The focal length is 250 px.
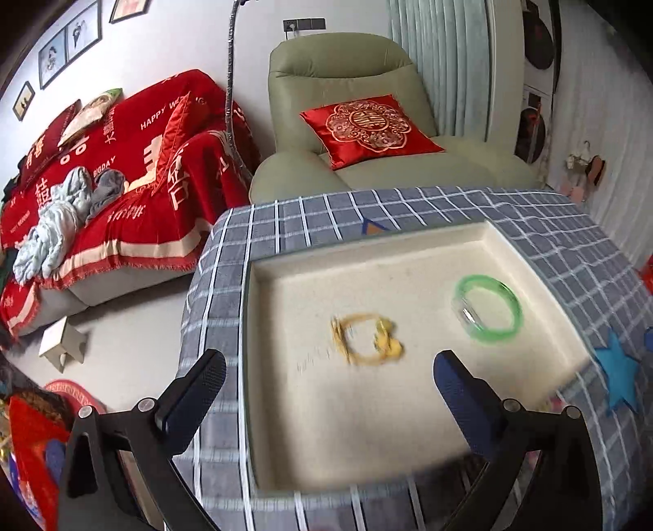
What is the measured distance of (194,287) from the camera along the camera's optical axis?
298 mm

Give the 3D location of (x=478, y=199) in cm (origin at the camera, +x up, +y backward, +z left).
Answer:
(13.6, -36.0, -25.4)

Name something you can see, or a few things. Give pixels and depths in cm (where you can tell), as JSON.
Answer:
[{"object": "green bangle", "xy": [487, 309]}, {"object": "red-covered sofa", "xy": [129, 228], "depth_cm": 68.1}, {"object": "red cushion", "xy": [369, 127], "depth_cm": 75.4}, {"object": "shallow cream-lined tray", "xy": [261, 368], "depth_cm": 19.4}, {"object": "yellow cord bracelet", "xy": [365, 339]}]

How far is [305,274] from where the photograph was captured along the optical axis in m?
0.266

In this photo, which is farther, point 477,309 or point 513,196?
point 513,196

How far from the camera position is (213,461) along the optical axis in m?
0.141

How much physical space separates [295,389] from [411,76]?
1394 millimetres

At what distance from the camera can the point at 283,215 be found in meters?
0.362

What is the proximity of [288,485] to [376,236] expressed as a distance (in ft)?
0.790

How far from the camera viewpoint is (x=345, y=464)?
139 mm

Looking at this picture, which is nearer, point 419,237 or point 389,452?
point 389,452

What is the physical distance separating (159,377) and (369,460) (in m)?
0.954

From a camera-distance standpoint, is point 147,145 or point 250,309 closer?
point 250,309

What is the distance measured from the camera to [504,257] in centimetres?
24.8

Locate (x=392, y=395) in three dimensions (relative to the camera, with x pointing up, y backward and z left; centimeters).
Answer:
(-8.7, -17.0, -4.7)

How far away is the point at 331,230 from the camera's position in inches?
12.84

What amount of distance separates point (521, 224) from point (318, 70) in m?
1.060

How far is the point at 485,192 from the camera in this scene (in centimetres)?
37.4
